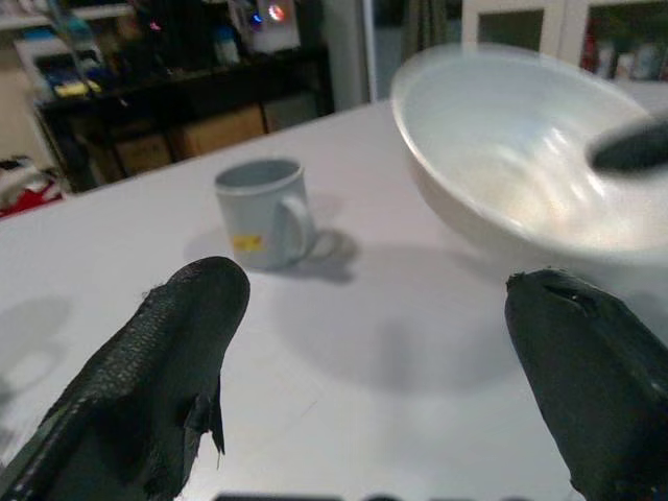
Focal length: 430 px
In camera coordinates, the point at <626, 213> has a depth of 0.211 m.
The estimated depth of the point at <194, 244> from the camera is 0.434 m.
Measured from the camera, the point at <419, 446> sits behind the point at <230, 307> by 0.129 m.
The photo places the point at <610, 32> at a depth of 1.065 m.
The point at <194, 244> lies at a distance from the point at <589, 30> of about 1.180 m.
